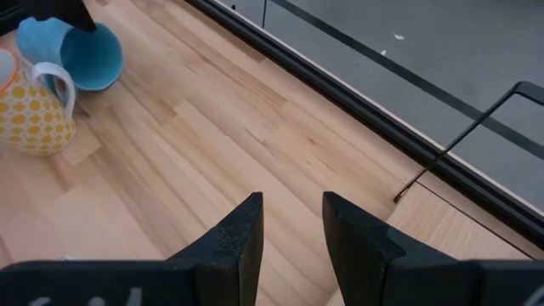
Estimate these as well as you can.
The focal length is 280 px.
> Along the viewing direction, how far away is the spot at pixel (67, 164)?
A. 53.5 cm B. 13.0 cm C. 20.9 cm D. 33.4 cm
D
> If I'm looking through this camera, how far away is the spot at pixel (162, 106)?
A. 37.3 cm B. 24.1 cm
A
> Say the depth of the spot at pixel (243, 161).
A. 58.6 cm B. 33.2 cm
B
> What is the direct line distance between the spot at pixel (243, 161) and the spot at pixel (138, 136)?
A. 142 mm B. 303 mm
A
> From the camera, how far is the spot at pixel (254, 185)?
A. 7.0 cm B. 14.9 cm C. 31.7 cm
C
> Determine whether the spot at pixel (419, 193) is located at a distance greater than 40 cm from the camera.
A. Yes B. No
B
